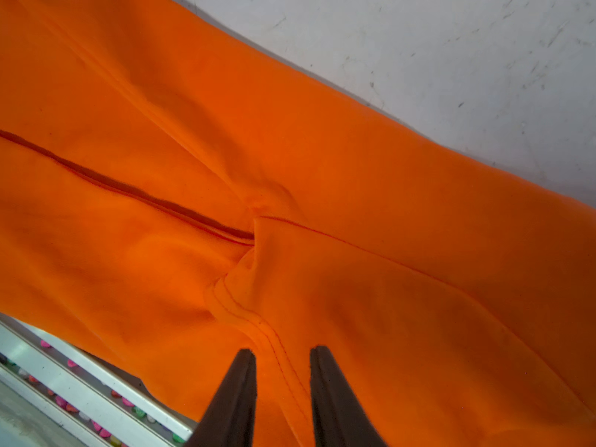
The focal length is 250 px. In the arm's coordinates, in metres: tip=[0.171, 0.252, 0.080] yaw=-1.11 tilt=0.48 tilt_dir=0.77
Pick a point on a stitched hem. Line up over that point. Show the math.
Stitched hem: pixel (267, 329)
Where the gripper would land: (295, 313)
Offset right in the picture ≈ -0.016 m
Offset up in the picture ≈ -0.009 m
Picture right, in the arm's axes = (cos(yaw), sin(yaw)) = (cos(-1.11), sin(-1.11)) = (0.445, -0.896)
Picture up, in the arm's axes = (-sin(yaw), cos(yaw)) = (0.896, 0.445)
Move = offset right * picture right + offset up * picture up = -0.016 * (0.445, -0.896) + (-0.009) * (0.896, 0.445) = (-0.015, 0.010) m
Goal = tip + move = (0.171, 0.252) + (-0.015, 0.010) = (0.156, 0.262) m
Length of the move = sqrt((-0.015)^2 + 0.010^2) = 0.018 m
Already lined up (within 0.02 m)? 0.018 < 0.02, so yes
